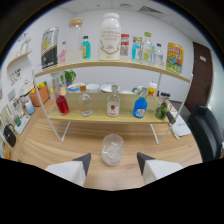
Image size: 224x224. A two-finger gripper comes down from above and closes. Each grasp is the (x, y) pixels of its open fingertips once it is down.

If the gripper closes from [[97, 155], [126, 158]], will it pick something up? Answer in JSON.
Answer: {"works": false, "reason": "slips"}

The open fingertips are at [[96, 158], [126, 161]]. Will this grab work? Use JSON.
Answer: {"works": false, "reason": "slips"}

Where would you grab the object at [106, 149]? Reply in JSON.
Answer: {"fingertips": [[99, 146], [126, 148]]}

